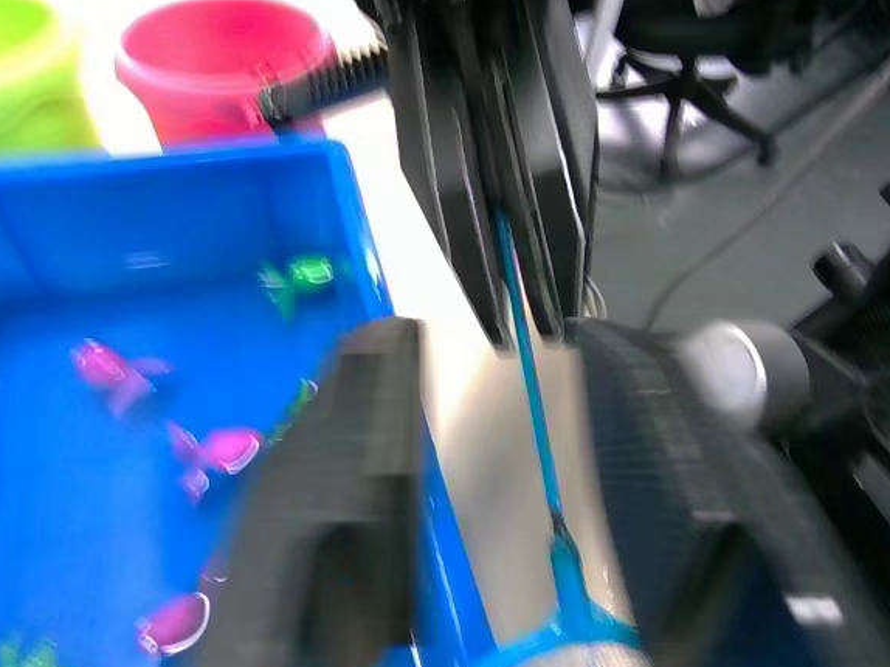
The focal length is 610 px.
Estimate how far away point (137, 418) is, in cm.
25.8
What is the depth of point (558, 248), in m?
0.101
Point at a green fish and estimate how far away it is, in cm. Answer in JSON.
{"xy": [309, 275], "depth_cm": 30.1}
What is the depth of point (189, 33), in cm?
33.4
